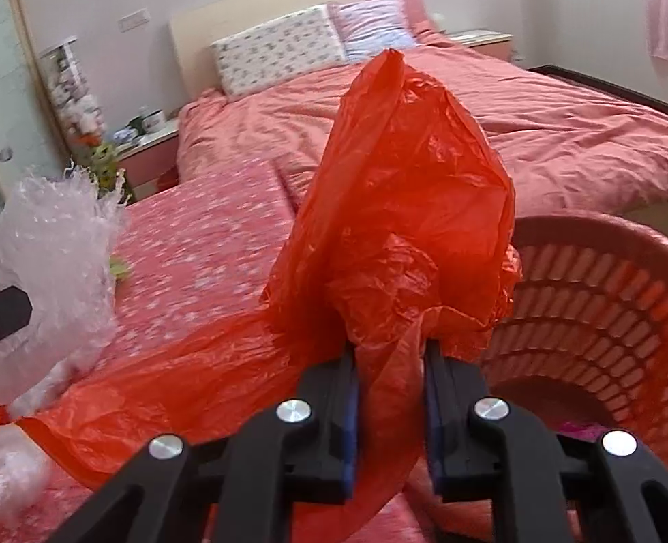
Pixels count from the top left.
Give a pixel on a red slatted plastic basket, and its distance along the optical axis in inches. (633, 288), 12.1 inches
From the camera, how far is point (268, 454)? 2.7 inches
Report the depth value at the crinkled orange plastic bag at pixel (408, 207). 4.5 inches
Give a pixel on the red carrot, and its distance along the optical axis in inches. I don't see the red carrot anywhere in the frame.
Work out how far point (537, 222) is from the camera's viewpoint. 13.4 inches
